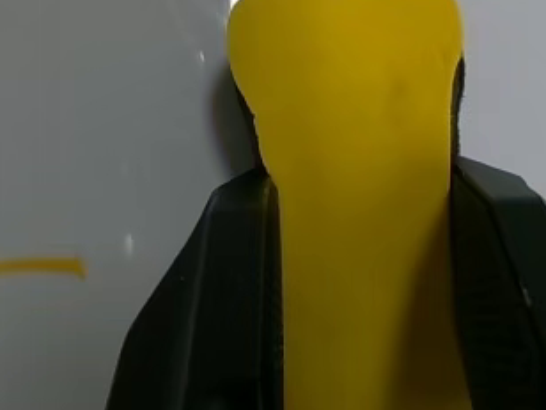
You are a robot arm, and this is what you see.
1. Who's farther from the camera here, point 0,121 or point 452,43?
point 0,121
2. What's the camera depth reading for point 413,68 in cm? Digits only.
9.2
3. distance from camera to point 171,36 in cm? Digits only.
11.9
